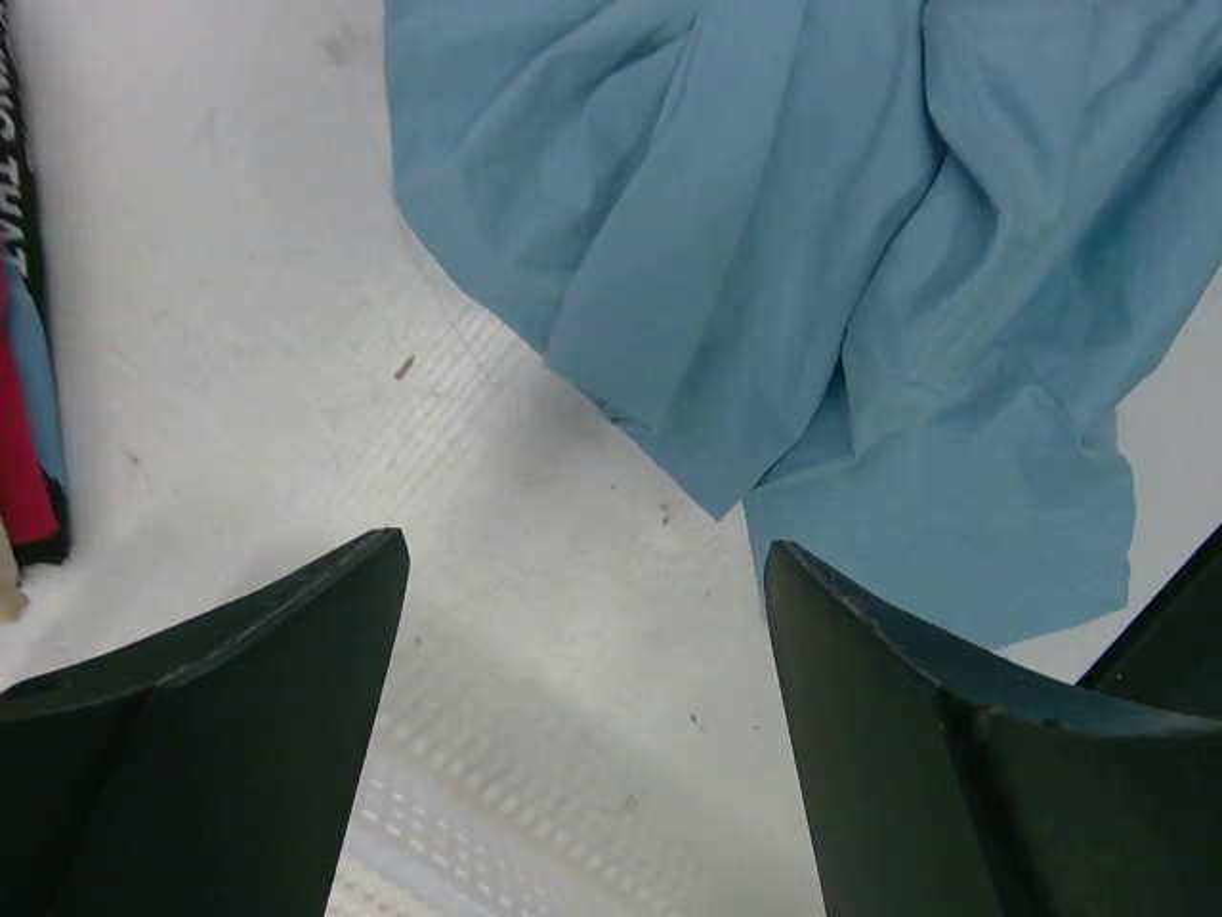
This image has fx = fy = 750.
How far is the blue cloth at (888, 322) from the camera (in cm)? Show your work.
Real size: about 26.2 cm
Edge pixels: (506, 322), (1182, 322)
Size in the image = 1182 - 506 = 676 px
Distance = focal length * real size / size in the image = 750 * 26.2 / 676 = 29.1 cm
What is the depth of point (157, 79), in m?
0.29
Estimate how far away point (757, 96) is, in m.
0.28
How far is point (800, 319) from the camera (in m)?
0.31
